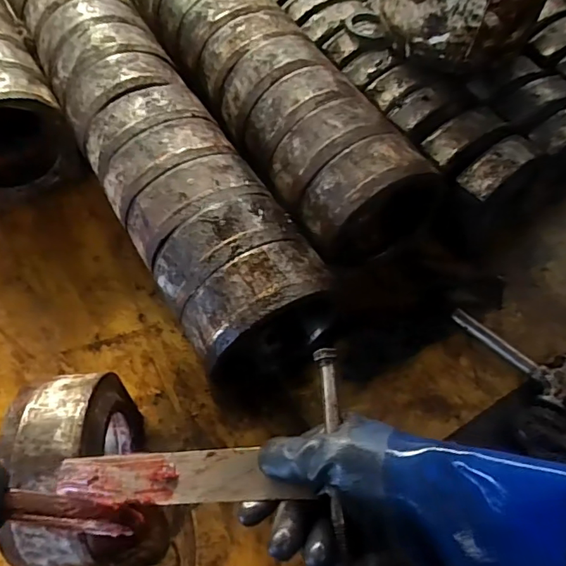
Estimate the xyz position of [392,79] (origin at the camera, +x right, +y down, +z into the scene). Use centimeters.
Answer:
(19.2, -35.5, 88.0)

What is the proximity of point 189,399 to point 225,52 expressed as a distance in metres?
0.593

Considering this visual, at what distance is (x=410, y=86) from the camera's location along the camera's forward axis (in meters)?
0.866

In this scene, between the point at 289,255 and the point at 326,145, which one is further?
the point at 326,145

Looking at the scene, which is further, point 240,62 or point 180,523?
point 240,62

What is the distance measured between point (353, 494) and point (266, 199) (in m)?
0.503

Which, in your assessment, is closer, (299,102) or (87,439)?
(87,439)

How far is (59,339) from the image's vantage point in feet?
2.826

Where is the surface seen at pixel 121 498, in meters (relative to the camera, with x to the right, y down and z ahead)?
(-0.122, 0.162, 0.379)

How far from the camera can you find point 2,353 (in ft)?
2.779

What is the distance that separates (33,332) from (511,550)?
0.814 m

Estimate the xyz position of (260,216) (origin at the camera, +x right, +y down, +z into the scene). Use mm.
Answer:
(-31, -92, 701)

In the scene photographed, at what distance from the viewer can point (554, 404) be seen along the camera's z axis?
0.746 metres

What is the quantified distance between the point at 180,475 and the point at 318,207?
48.2 centimetres

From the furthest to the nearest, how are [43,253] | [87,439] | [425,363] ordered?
[43,253]
[425,363]
[87,439]

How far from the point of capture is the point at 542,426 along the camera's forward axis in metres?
0.741

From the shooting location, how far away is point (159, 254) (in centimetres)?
71.3

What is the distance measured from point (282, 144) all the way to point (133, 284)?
1.206 ft

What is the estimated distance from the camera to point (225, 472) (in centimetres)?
35.9

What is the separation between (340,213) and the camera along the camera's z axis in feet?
2.393

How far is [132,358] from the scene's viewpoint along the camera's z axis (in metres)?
0.847

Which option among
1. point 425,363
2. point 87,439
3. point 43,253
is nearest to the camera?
point 87,439

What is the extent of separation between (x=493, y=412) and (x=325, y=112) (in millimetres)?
534
